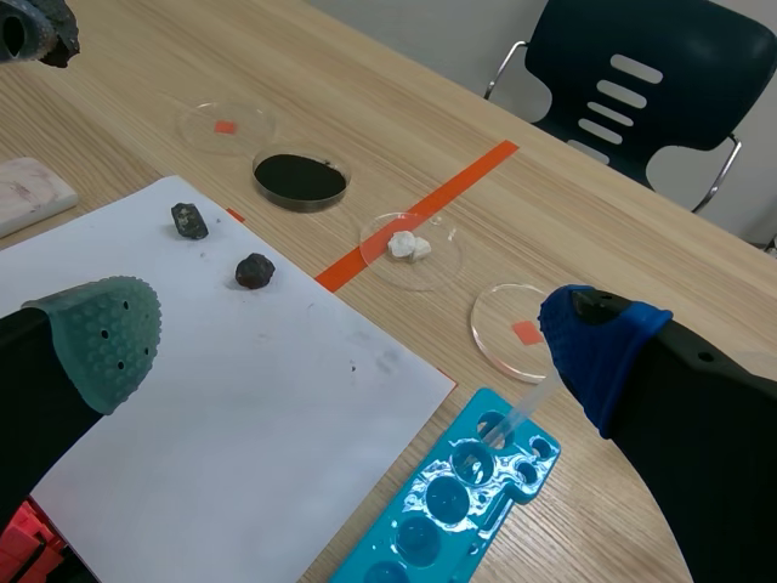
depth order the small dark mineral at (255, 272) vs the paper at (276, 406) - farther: The small dark mineral.
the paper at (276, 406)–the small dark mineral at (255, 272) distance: 10 centimetres.
